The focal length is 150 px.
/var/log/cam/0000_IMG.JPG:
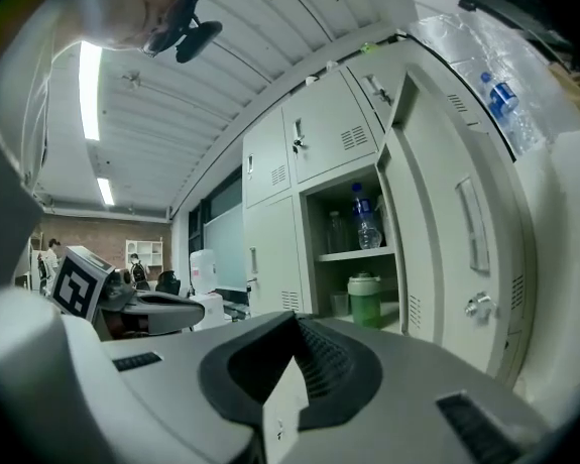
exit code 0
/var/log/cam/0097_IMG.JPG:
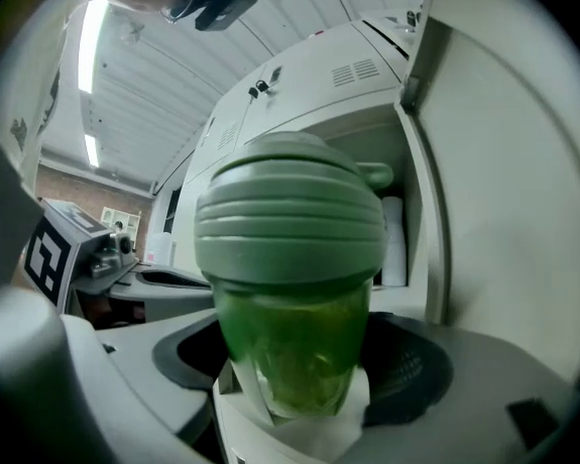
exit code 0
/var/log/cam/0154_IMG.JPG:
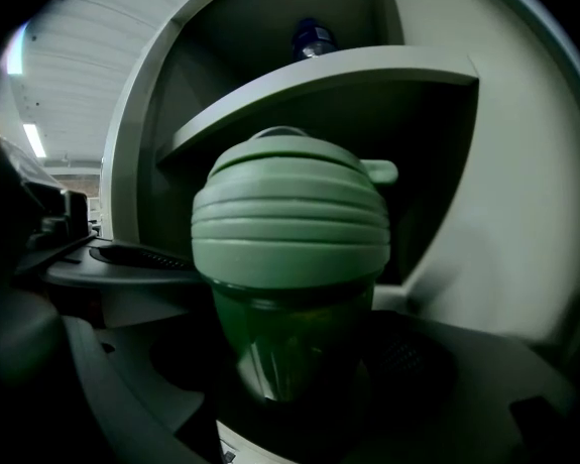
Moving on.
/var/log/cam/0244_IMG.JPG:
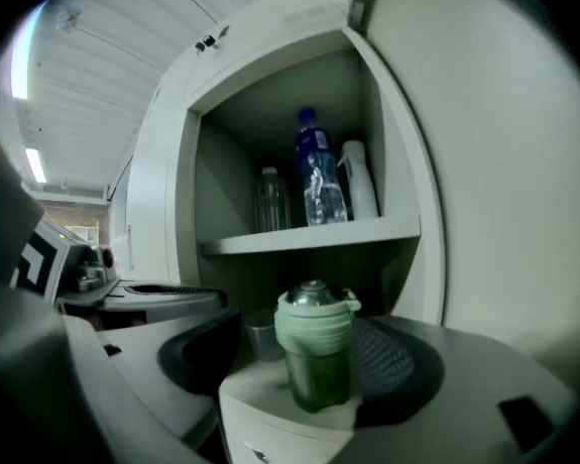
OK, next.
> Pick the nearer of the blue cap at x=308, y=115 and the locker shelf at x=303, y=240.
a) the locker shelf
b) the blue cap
a)
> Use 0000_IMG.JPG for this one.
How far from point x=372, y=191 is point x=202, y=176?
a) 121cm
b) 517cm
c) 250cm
c)
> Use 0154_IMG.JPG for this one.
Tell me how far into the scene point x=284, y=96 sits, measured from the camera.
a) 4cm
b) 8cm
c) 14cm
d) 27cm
b)
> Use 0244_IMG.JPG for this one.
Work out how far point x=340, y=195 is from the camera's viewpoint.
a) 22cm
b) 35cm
a)
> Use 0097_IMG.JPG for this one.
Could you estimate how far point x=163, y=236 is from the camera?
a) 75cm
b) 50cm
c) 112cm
c)
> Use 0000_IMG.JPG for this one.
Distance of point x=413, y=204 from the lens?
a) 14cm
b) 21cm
b)
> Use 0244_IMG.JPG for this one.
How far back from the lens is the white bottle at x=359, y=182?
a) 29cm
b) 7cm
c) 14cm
a)
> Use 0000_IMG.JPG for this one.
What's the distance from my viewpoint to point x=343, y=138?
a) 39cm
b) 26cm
a)
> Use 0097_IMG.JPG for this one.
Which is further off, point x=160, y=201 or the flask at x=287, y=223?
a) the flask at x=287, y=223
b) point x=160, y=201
b)
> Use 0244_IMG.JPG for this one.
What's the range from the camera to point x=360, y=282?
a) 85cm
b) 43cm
b)
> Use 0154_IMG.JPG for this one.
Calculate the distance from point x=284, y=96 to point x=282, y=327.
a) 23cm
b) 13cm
b)
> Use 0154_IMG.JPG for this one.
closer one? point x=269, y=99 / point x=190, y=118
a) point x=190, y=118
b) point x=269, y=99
b)
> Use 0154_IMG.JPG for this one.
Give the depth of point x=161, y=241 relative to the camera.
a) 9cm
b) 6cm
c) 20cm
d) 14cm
d)
